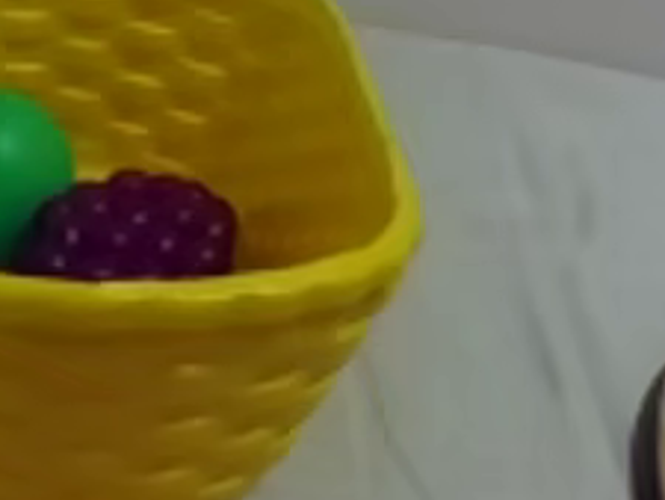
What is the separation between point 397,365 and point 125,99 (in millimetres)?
157

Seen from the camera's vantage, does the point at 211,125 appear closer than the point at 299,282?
No

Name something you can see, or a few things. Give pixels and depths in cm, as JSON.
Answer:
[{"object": "yellow basket", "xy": [72, 383], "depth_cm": 27.8}]

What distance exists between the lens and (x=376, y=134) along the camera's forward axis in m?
0.347

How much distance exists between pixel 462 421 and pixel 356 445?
0.045 meters

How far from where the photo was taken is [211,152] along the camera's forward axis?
0.472 m

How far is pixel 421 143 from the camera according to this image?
1.918ft

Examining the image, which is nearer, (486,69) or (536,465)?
(536,465)

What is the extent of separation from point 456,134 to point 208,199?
22.6 cm

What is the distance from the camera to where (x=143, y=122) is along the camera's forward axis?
0.475 meters

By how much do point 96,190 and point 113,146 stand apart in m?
0.095

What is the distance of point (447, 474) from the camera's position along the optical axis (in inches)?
15.61

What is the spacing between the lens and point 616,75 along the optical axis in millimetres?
706

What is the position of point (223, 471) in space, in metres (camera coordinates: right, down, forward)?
(-0.032, 0.065, 0.331)

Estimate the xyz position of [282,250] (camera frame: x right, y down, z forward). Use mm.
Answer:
(-19, 0, 426)

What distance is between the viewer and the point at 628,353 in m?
0.471

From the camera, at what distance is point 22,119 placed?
0.398 m

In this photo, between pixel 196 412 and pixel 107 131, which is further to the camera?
pixel 107 131
